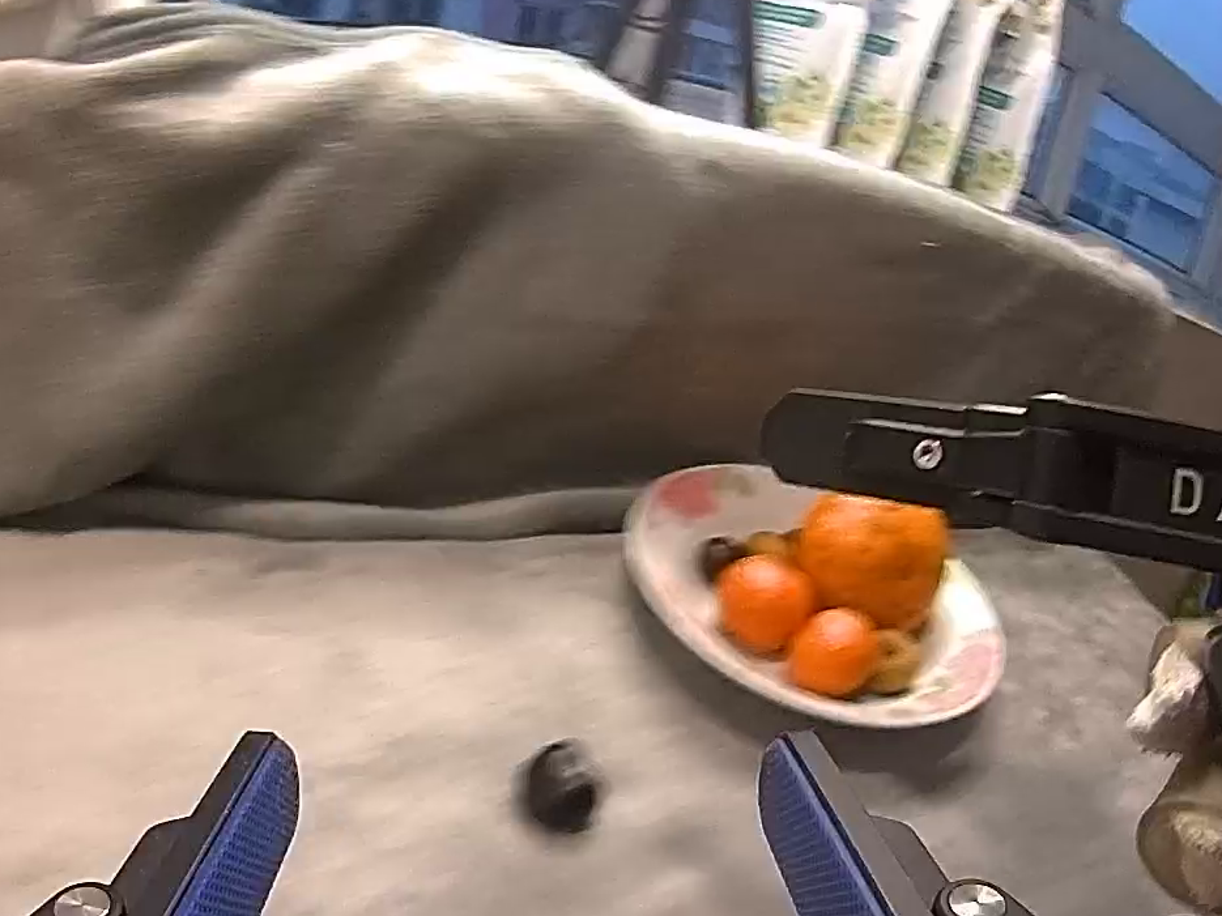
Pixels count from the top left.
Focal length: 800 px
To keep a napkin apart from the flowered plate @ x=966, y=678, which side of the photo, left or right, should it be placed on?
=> Left
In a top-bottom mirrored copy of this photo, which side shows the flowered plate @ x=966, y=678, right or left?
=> Right
